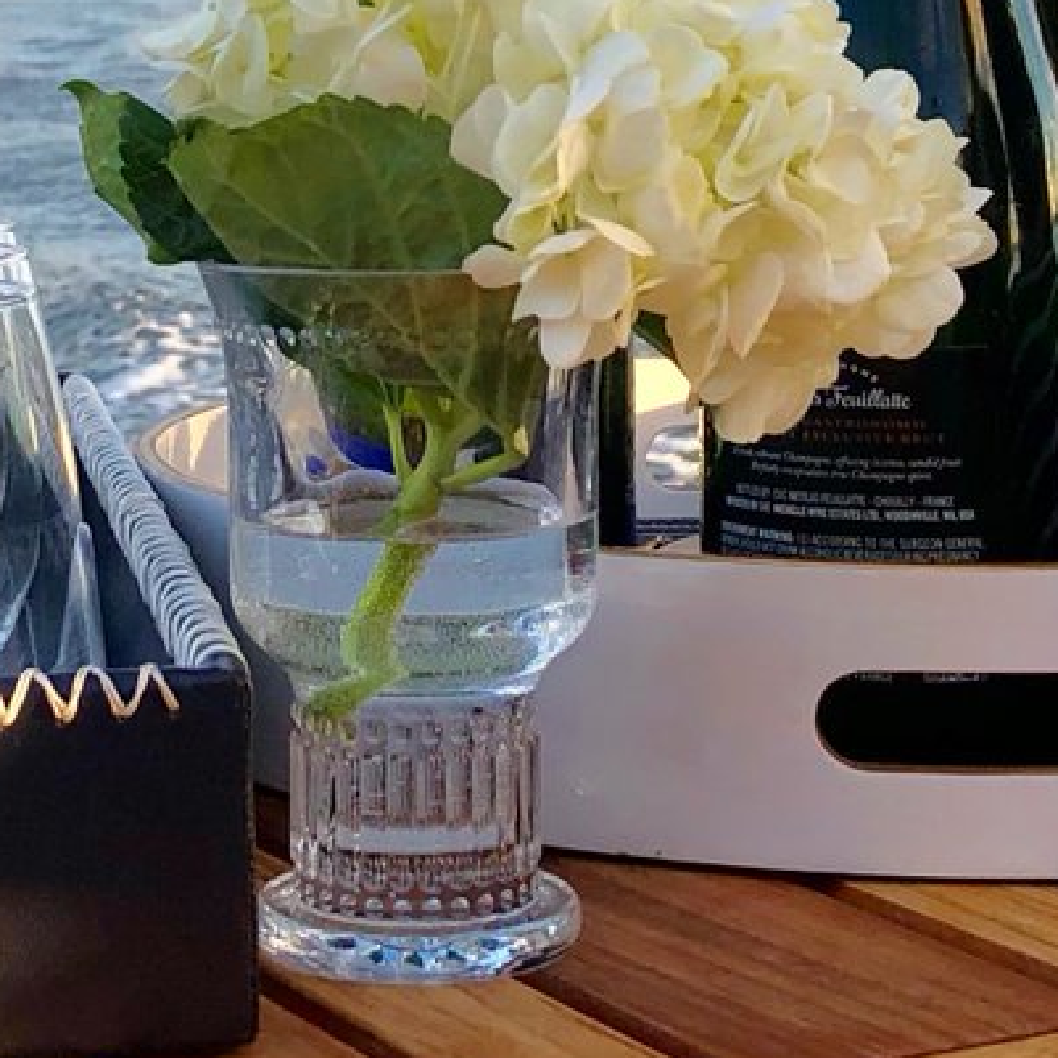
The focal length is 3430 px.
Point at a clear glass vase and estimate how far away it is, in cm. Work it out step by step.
Location: (407, 602)
Endpoints: (381, 273), (431, 977)
Size in pixels = sqrt((431 - 381)^2 + (977 - 273)^2) = 706 px
Physical size ≈ 15.2 cm
Distance from the camera = focal length * physical size / size in pixels = 3430 * 15.2 / 706 = 73.8 cm
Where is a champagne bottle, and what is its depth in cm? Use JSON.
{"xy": [966, 64], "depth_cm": 92.0}
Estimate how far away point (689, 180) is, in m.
0.69
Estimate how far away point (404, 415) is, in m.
0.74
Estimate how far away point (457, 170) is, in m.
0.71
